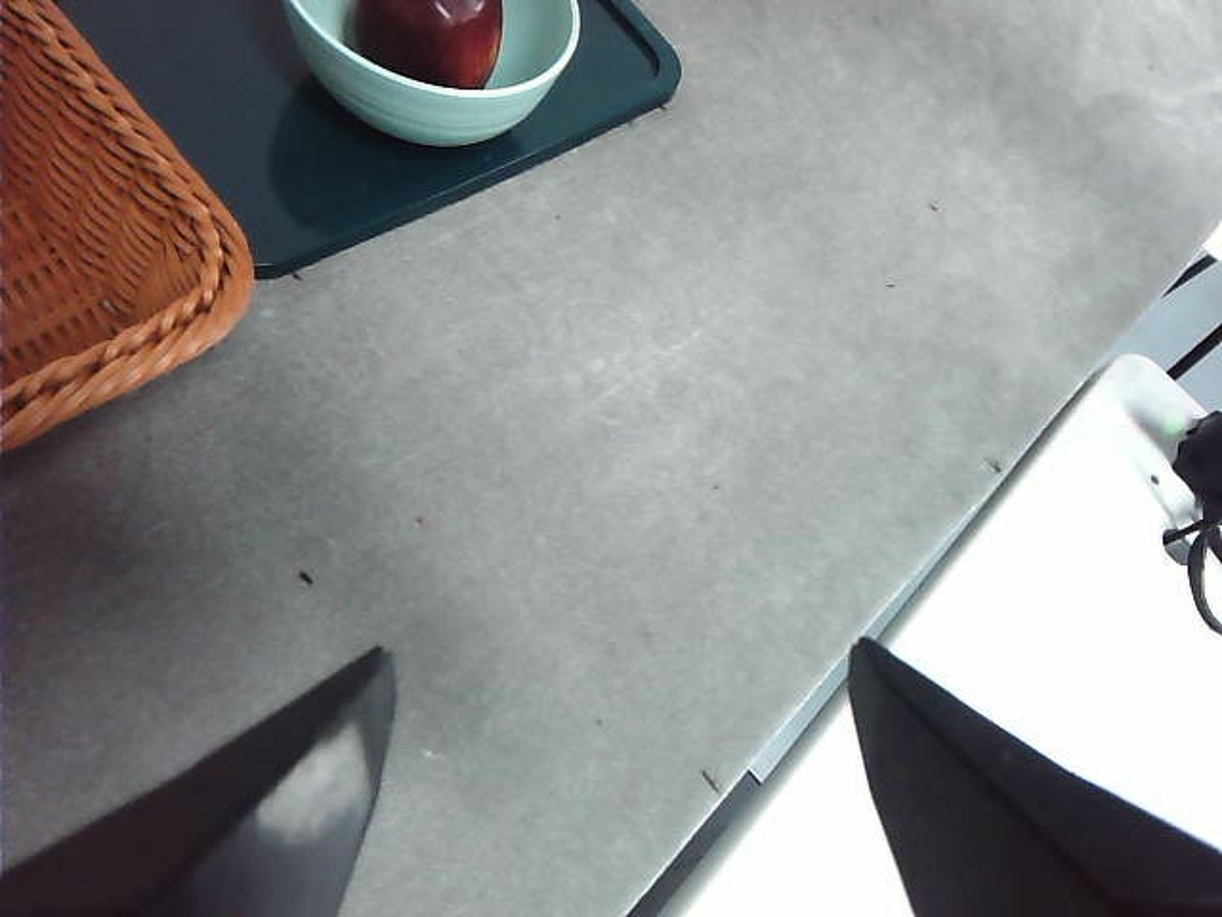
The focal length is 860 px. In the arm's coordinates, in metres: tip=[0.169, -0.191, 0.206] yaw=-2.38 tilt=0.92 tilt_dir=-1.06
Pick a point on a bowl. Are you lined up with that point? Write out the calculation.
Bowl: at (422, 113)
Where the gripper would land, going straight down: (454, 831)
Gap right in the image ≈ -0.043 m
Gap up in the image ≈ 0.254 m
Image right, in the arm's axes = (cos(yaw), sin(yaw)) = (cos(-2.38), sin(-2.38)) = (-0.724, -0.690)
Image up, in the arm's axes = (-sin(yaw), cos(yaw)) = (0.690, -0.724)
Move = gap right × image right + gap up × image up = -0.043 × (-0.724, -0.690) + 0.254 × (0.690, -0.724) = (0.206, -0.154) m
New position = tip + move = (0.169, -0.191) + (0.206, -0.154) = (0.375, -0.345) m
Distance to move = √(0.206² + (-0.154)²) = 0.257 m
Lined up (within 0.02 m)? 0.257 ≥ 0.02, so no
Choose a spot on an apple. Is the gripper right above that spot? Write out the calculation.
Apple: at (443, 42)
Where the gripper would land, going straight down: (454, 831)
Gap right in the image ≈ -0.039 m
Gap up in the image ≈ 0.285 m
Image right, in the arm's axes = (cos(yaw), sin(yaw)) = (cos(-2.38), sin(-2.38)) = (-0.724, -0.690)
Image up, in the arm's axes = (-sin(yaw), cos(yaw)) = (0.690, -0.724)
Move = gap right × image right + gap up × image up = -0.039 × (-0.724, -0.690) + 0.285 × (0.690, -0.724) = (0.225, -0.179) m
New position = tip + move = (0.169, -0.191) + (0.225, -0.179) = (0.394, -0.370) m
Distance to move = √(0.225² + (-0.179)²) = 0.288 m
Lined up (within 0.02 m)? 0.288 ≥ 0.02, so no
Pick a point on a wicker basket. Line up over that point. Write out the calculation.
Wicker basket: at (125, 258)
Where the gripper would land, going straight down: (454, 831)
Gap right in the image ≈ -0.129 m
Gap up in the image ≈ 0.167 m
Image right, in the arm's axes = (cos(yaw), sin(yaw)) = (cos(-2.38), sin(-2.38)) = (-0.724, -0.690)
Image up, in the arm's axes = (-sin(yaw), cos(yaw)) = (0.690, -0.724)
Move = gap right × image right + gap up × image up = -0.129 × (-0.724, -0.690) + 0.167 × (0.690, -0.724) = (0.209, -0.032) m
New position = tip + move = (0.169, -0.191) + (0.209, -0.032) = (0.378, -0.223) m
Distance to move = √(0.209² + (-0.032)²) = 0.211 m
Lined up before the move (within 0.02 m)? 0.211 ≥ 0.02, so no
